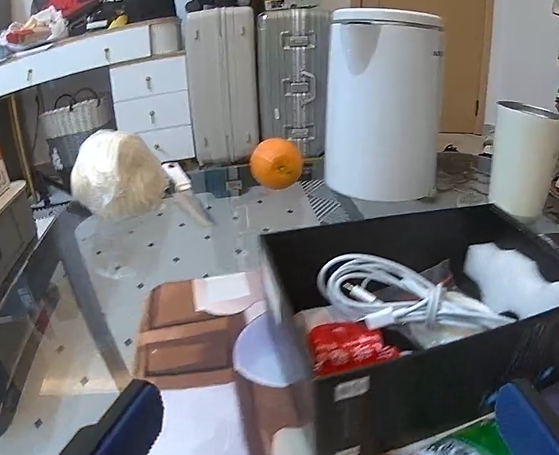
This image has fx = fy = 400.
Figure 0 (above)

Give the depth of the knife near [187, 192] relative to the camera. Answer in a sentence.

The depth is 51 cm.

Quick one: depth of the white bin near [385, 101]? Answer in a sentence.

It's about 42 cm away.

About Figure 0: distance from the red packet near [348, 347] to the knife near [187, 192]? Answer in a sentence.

They're about 35 cm apart.

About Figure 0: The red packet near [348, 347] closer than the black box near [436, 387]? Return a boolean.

false

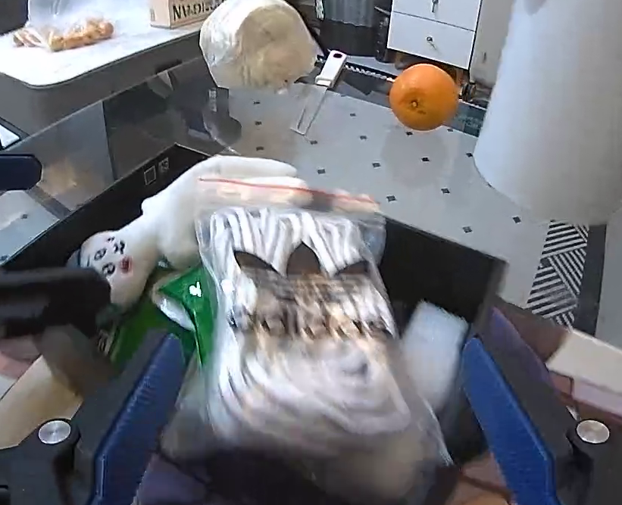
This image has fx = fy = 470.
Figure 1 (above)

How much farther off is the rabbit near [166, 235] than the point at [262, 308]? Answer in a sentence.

The rabbit near [166, 235] is 6 cm farther back.

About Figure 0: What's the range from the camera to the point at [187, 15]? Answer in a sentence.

I'd estimate 151 cm.

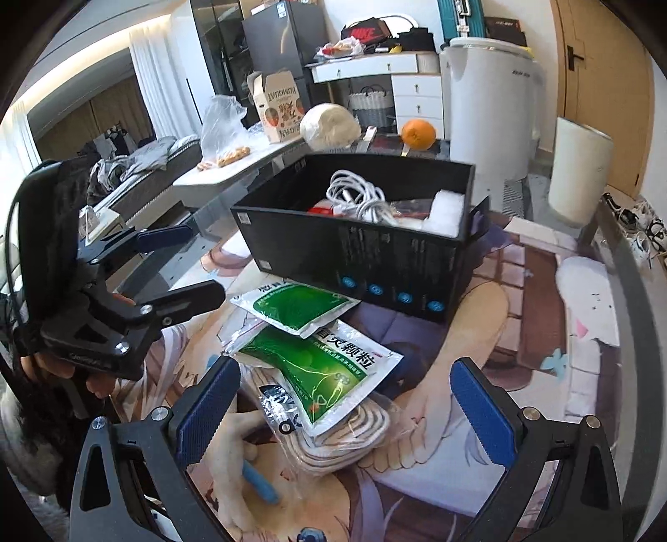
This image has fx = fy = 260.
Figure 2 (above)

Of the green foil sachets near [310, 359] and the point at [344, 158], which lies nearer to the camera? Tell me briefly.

The green foil sachets near [310, 359], I think.

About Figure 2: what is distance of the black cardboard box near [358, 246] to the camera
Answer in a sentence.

That's 16 cm.

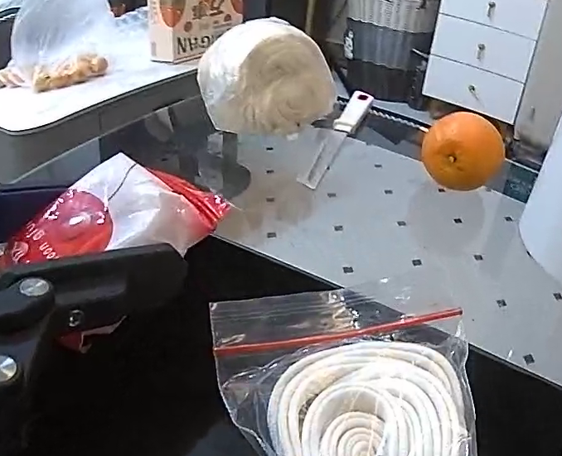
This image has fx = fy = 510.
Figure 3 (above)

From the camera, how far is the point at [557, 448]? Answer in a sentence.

It's roughly 12 cm from the lens.

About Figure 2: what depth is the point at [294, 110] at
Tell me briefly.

Maybe 94 cm.

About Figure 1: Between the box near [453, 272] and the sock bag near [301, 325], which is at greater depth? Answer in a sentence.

I'd go with the box.

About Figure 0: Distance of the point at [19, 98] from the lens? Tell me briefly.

Approximately 167 cm.

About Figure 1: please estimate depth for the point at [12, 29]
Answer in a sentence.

It's about 136 cm away.

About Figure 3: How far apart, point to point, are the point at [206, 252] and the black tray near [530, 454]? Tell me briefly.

Roughly 14 cm.

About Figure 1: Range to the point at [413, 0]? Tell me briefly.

Somewhere near 155 cm.

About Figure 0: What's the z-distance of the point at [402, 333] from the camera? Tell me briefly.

Approximately 25 cm.

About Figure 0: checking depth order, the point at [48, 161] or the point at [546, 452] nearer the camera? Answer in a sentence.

The point at [546, 452] is the nearer one.

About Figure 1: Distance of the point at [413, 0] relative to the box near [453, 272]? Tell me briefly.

Just about 170 cm.

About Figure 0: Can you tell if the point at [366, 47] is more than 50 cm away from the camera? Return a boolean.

false

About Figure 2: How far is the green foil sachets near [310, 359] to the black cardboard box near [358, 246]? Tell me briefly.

Approximately 7 cm.

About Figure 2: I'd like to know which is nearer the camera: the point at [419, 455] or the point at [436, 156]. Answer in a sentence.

The point at [419, 455] sits closer.

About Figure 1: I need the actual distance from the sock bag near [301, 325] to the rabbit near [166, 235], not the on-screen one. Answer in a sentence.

I get 9 cm.

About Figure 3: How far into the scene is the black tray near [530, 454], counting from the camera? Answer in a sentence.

I'd estimate 14 cm.

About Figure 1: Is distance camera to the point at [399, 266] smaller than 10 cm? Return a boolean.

false

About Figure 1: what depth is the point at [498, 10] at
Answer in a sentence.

The depth is 139 cm.

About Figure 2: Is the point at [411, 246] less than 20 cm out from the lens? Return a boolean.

true

